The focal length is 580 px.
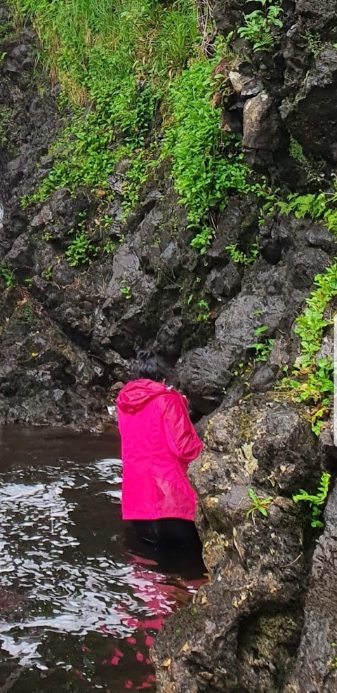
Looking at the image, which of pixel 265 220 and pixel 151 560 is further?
pixel 265 220

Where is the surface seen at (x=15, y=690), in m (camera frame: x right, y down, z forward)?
(-0.74, 1.65, 2.80)

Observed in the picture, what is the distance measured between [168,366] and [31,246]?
3.11 m

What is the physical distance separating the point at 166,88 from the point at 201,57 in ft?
2.26

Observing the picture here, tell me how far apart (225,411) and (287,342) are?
3.59ft

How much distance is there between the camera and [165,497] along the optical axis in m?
4.00

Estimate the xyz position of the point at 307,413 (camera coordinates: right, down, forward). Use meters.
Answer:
(0.71, 0.34, 2.96)

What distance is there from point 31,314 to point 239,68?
444 centimetres

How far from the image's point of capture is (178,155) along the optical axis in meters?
5.95

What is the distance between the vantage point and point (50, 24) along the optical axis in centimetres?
867

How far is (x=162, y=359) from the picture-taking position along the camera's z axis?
622 cm

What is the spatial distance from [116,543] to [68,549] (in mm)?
351

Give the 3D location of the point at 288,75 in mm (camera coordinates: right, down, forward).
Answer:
(854, -1923, 4137)

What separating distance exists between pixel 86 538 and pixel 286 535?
2068 mm

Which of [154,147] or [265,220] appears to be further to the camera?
[154,147]

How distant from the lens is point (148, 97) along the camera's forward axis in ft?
24.2

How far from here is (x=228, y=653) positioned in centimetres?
264

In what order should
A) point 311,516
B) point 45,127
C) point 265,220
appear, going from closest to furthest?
point 311,516, point 265,220, point 45,127

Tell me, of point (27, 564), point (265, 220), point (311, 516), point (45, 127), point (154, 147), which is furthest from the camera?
point (45, 127)

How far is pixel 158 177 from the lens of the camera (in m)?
6.75

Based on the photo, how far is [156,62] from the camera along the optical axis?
23.8ft

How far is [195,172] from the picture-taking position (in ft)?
18.5
